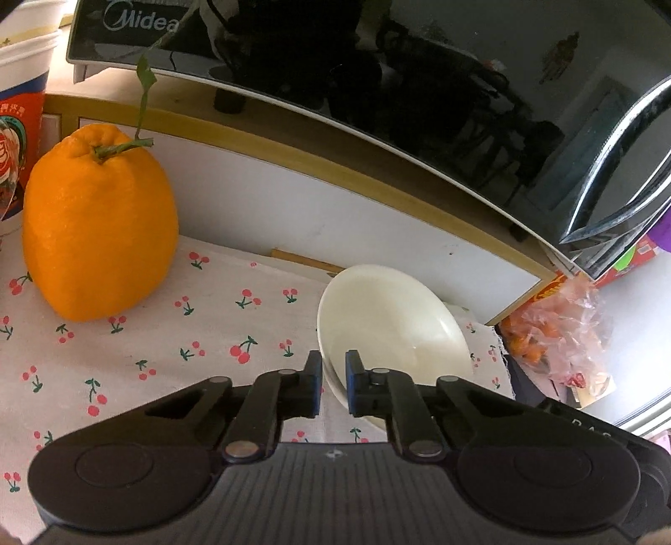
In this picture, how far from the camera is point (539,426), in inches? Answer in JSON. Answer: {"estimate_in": 2.3}
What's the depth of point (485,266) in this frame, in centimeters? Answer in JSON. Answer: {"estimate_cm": 28.5}
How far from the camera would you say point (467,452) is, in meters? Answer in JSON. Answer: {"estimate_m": 0.055}
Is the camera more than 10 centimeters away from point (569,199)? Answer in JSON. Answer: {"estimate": true}
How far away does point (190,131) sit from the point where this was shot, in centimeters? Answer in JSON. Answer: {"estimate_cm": 16.1}
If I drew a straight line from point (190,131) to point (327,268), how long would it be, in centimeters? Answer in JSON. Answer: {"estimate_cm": 14.7}
